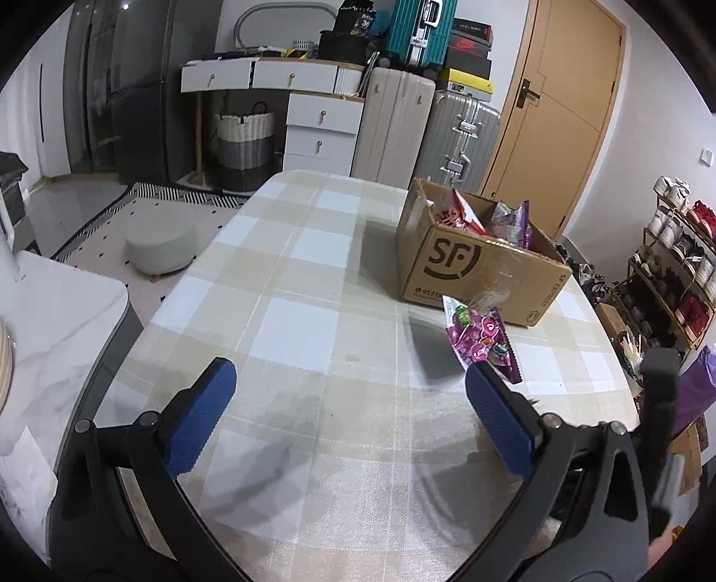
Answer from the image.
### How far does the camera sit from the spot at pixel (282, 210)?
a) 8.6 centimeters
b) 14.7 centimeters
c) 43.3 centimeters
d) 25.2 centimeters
c) 43.3 centimeters

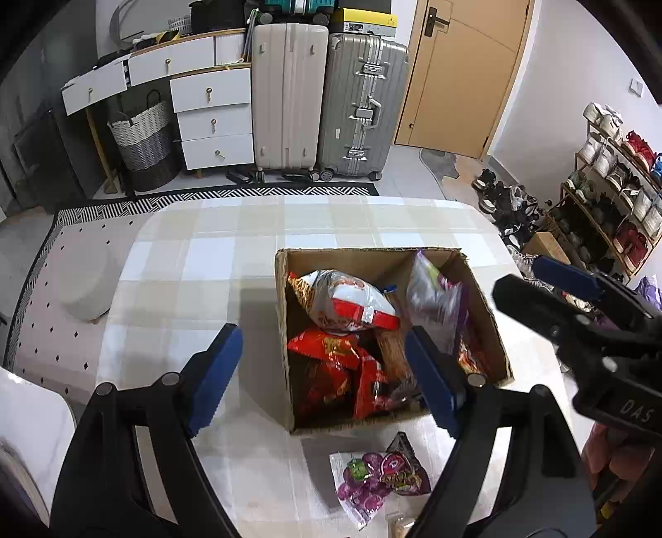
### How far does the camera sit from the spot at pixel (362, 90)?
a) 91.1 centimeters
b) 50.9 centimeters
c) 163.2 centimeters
a) 91.1 centimeters

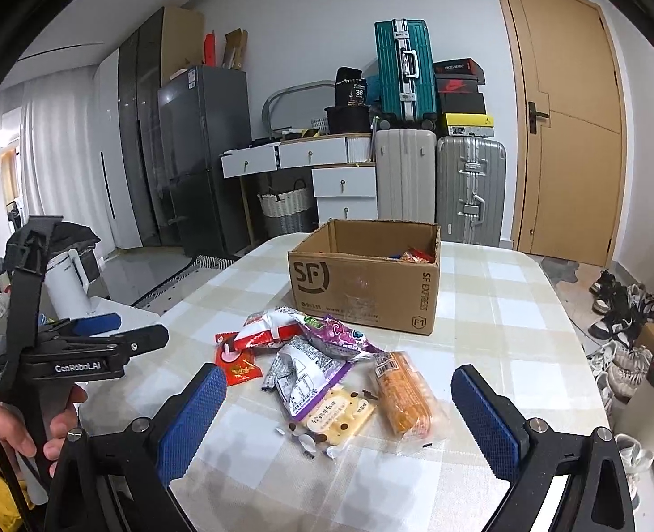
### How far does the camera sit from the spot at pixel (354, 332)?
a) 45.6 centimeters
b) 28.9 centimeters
b) 28.9 centimeters

